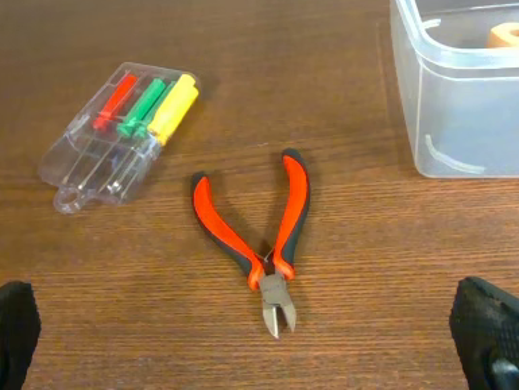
### How far forward is the pliers, measured from the fingertips along where the gripper points in centimeters? No need to be exact.
10

### gripper to the handle @ [221, 232]: go left or go right?
left

### Does the TCP fall short of the handle @ [221, 232] after 20 cm along its heading? Answer yes or no.
No.

